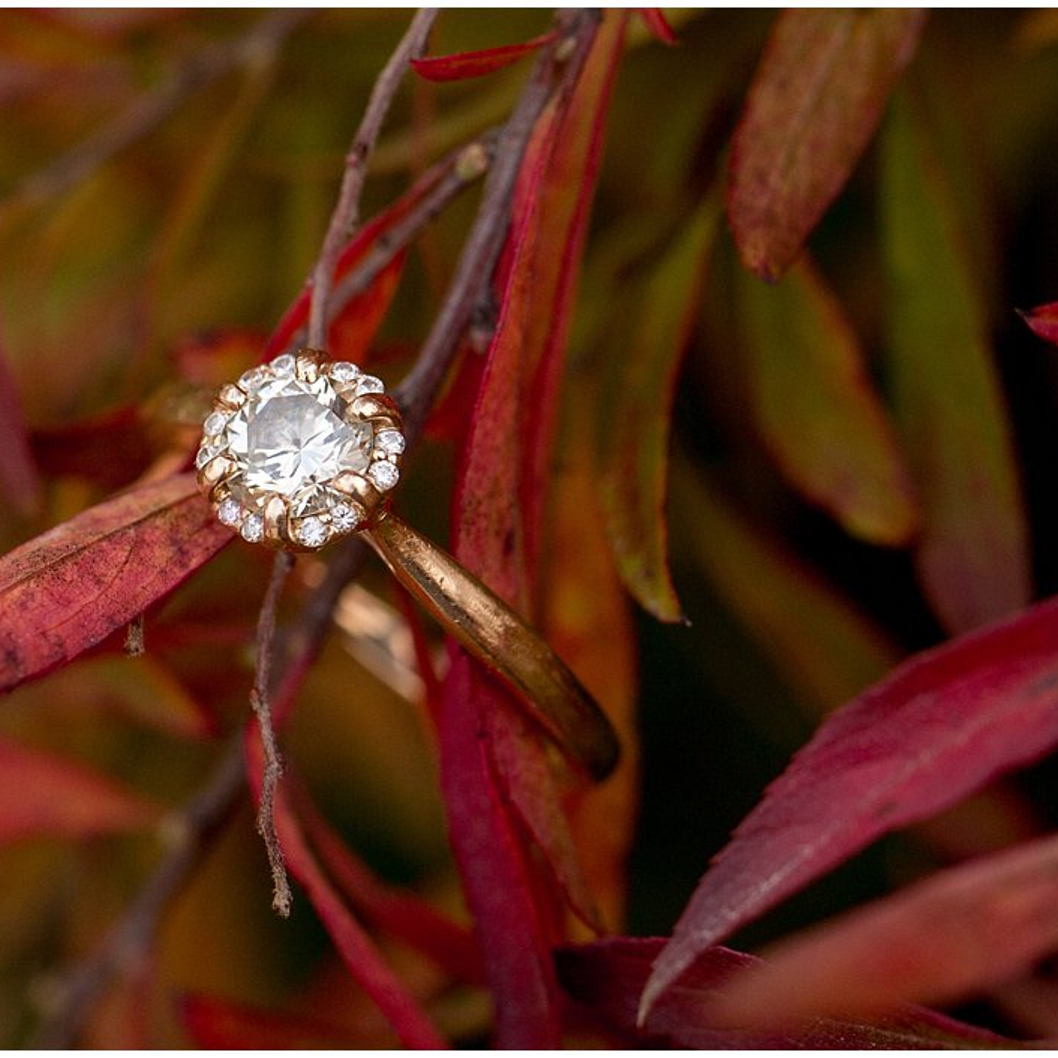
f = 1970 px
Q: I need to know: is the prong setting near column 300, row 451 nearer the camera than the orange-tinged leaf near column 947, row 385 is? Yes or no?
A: Yes
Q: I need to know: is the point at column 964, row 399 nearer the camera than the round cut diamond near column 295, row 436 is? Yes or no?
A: No
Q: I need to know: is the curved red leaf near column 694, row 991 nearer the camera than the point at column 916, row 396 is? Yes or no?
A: Yes
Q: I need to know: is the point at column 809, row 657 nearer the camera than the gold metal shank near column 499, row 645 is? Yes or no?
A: No
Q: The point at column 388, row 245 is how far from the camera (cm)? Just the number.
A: 10.1
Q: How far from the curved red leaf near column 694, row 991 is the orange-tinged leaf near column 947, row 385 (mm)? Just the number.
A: 44
